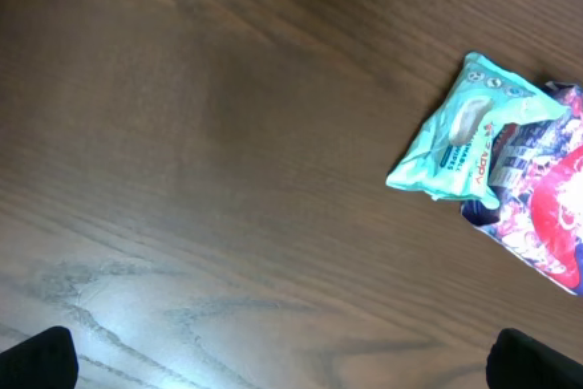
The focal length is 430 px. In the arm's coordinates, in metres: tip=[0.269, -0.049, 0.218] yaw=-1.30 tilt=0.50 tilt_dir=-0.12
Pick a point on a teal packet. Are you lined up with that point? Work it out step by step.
Teal packet: pixel (493, 100)
Where the gripper would land: (215, 245)
Gap right in the image ~ 0.191 m
Gap up in the image ~ 0.108 m
Image right, in the arm's axes = (cos(yaw), sin(yaw)) = (cos(-1.30), sin(-1.30)) = (0.267, -0.964)
Image up, in the arm's axes = (-sin(yaw), cos(yaw)) = (0.964, 0.267)
Move = gap right * image right + gap up * image up = 0.191 * (0.267, -0.964) + 0.108 * (0.964, 0.267) = (0.155, -0.155) m
New position = tip + move = (0.269, -0.049) + (0.155, -0.155) = (0.424, -0.204) m
Length of the move = sqrt(0.155**2 + (-0.155)**2) = 0.219 m
Lined up (within 0.02 m)? 0.219 >= 0.02, so no
